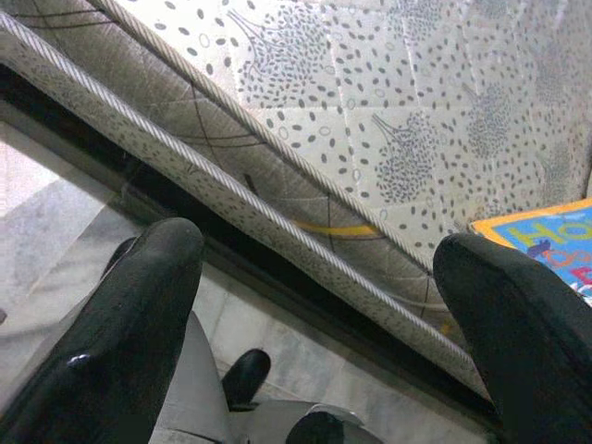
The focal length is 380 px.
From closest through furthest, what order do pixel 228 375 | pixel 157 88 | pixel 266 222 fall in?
pixel 157 88 → pixel 266 222 → pixel 228 375

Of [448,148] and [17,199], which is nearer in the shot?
[448,148]

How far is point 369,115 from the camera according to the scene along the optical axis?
37.5cm

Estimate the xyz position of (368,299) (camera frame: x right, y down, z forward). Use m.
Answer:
(0.089, 0.097, 0.470)

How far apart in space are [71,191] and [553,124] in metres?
0.75

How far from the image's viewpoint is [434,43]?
16.74 inches

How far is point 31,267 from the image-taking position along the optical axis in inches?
23.14

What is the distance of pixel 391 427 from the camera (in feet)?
2.82

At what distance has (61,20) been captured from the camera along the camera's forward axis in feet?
0.94

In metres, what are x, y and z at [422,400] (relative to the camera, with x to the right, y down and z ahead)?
(0.302, 0.435, 0.904)

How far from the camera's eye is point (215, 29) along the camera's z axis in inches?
12.28

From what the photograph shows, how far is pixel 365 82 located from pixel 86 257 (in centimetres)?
52.5

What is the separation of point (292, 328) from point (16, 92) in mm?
590

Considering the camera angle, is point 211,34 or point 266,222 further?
point 266,222

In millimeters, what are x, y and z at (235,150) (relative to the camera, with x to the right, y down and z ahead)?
(-56, -64, 336)

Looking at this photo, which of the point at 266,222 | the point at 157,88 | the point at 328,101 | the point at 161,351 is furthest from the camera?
the point at 266,222

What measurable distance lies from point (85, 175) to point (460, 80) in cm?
57.7

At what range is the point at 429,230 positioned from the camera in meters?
0.40

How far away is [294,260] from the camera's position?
1.654 feet

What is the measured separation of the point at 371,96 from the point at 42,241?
1.815 feet

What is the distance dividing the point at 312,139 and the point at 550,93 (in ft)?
1.34

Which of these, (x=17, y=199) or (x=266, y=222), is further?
(x=17, y=199)

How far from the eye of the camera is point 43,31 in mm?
300
